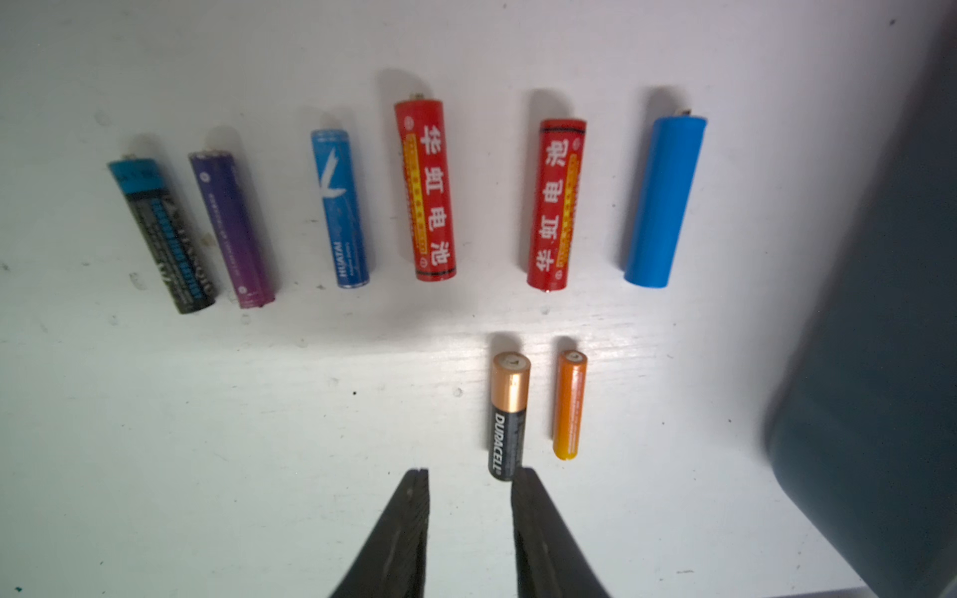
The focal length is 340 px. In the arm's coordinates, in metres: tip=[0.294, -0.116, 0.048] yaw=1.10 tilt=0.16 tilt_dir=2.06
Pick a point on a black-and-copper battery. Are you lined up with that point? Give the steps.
Black-and-copper battery: pixel (509, 414)
Spot straight below the gripper: (465, 394)
Error right in the picture ~ 0.015 m
Error up in the picture ~ 0.000 m
Picture right, in the arm's axes = (cos(yaw), sin(yaw)) = (cos(1.10), sin(1.10)) = (0.454, 0.891)
Picture up, in the arm's axes = (-sin(yaw), cos(yaw)) = (-0.891, 0.454)
Move = error right * picture right + error up * picture up = 0.015 * (0.454, 0.891) + 0.000 * (-0.891, 0.454) = (0.007, 0.013) m
Goal = tip + move = (0.294, -0.116) + (0.007, 0.013) = (0.301, -0.103) m
Distance to move = sqrt(0.007**2 + 0.013**2) = 0.015 m
Lined up (within 0.02 m)? 0.015 < 0.02, so yes
